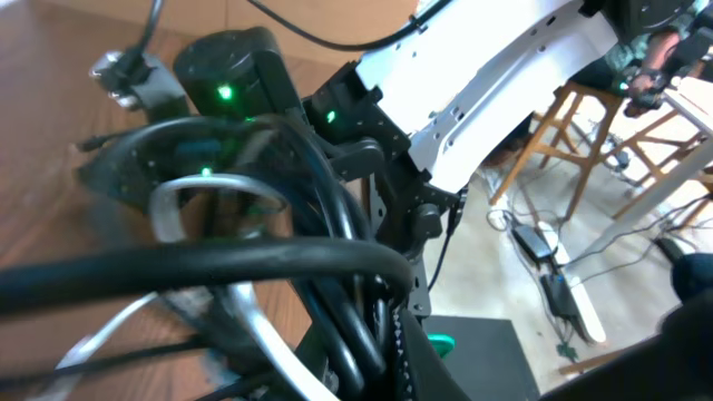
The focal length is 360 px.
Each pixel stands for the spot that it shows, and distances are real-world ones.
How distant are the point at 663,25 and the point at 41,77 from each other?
0.873 m

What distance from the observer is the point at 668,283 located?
1.899m

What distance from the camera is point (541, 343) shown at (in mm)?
1485

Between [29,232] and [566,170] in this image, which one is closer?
[29,232]

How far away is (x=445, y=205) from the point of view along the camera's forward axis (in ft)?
1.235

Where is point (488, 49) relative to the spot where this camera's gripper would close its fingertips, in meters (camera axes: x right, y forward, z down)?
(0.095, 0.169, -0.146)

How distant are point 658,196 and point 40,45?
2.142 metres

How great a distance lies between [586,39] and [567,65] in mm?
22

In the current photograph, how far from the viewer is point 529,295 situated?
5.419 ft

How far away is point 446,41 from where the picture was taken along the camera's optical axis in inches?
9.96

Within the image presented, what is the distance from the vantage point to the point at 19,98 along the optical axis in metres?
0.578

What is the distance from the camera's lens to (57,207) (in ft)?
1.491

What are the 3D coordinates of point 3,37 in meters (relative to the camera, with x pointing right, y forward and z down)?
(-0.681, 0.687, -0.315)

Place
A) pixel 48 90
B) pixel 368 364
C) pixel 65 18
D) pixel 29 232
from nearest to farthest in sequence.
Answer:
pixel 368 364 → pixel 29 232 → pixel 48 90 → pixel 65 18

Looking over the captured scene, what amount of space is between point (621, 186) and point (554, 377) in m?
1.735

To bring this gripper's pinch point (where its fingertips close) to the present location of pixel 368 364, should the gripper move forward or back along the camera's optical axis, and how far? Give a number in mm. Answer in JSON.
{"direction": "back", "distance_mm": 23}

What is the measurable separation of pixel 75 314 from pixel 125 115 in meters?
0.367

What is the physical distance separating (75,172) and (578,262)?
2.033 m

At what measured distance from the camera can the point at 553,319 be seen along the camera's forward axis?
158.7 cm

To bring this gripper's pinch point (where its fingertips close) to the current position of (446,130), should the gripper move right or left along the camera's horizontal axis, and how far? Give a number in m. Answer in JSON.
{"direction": "right", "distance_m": 0.080}

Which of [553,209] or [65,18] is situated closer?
[65,18]

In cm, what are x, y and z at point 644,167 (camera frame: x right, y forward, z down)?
(197.0, 247.7, -23.7)

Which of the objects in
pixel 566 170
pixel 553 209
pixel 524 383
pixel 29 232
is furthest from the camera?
pixel 566 170

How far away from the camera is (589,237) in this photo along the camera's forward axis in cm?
200.8

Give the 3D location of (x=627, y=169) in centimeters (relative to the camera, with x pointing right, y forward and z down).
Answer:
(193.3, 258.4, -23.1)

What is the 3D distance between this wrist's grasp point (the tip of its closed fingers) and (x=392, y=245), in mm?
323

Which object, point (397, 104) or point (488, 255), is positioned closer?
point (397, 104)
